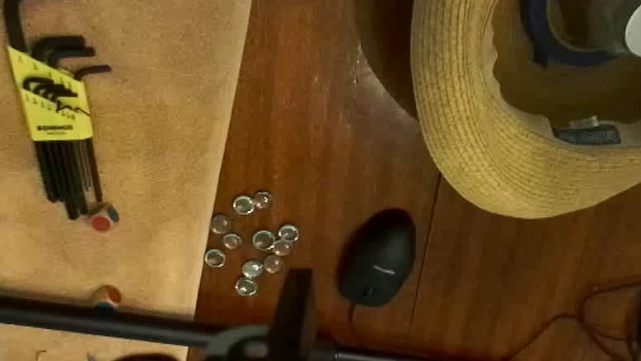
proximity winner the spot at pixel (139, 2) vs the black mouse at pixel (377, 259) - the spot at pixel (139, 2)
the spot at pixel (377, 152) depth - 55.2 cm
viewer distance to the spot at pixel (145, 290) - 60.4 cm
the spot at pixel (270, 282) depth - 60.6 cm
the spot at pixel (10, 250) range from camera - 58.0 cm
